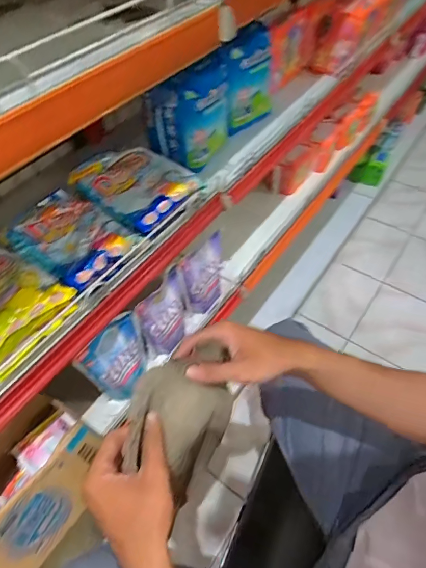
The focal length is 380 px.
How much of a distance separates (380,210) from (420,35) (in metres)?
0.863

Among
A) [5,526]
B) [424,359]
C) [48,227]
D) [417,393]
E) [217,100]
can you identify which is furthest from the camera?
[424,359]

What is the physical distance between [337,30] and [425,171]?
104.0 centimetres

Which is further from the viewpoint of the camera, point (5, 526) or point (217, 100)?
point (217, 100)

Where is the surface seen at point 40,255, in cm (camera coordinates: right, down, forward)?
(-26.5, -4.4, 58.6)

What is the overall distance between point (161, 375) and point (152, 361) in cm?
38.9

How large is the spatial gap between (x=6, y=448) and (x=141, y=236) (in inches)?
16.51

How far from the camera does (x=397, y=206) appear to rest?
1814mm

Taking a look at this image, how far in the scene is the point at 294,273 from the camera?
5.645 feet

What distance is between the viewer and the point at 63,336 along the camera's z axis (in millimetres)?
550

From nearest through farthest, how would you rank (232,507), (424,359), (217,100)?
(217,100), (232,507), (424,359)

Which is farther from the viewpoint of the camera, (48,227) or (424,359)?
(424,359)

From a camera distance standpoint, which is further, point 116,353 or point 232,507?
point 232,507

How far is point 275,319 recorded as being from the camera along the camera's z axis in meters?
1.729

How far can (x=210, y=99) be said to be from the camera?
67.0 centimetres

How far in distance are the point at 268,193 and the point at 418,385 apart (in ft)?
2.731

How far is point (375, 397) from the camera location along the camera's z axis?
1.410ft

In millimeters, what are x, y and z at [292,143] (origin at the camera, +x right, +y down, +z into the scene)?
(217, -383, 1055)

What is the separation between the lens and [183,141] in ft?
2.337

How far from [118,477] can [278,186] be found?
0.878 meters

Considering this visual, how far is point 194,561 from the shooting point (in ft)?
2.973

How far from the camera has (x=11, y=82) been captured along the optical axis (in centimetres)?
32.6

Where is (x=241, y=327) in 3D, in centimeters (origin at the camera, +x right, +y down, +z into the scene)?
(3.3, 5.0, 44.3)
